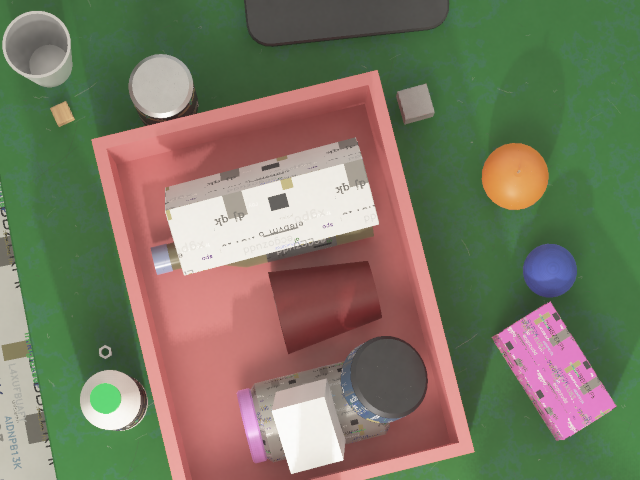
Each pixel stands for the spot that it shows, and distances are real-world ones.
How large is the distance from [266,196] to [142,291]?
171mm

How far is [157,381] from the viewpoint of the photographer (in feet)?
6.911

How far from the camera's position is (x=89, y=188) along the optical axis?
7.370ft

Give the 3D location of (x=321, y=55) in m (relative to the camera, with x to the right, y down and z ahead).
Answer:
(0.002, -0.199, 2.264)

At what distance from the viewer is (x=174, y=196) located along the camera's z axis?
212.3cm

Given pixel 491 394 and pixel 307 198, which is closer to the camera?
pixel 307 198

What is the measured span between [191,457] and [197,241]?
0.255 metres

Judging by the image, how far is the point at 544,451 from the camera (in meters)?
2.223

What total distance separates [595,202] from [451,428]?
11.76 inches

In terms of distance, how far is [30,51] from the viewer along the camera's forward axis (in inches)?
88.42

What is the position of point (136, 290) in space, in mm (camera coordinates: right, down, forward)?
(-185, 51, 2116)

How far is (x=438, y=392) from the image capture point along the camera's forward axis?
87.21 inches

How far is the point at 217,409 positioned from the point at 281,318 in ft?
0.470

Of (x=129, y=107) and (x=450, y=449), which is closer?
(x=450, y=449)

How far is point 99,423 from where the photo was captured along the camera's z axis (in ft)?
6.871

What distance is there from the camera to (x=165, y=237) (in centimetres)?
223.9

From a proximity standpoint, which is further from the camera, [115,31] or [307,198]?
[115,31]

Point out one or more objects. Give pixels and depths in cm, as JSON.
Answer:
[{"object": "bottle", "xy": [113, 400], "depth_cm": 205.3}, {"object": "box", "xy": [270, 206], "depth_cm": 209.5}]
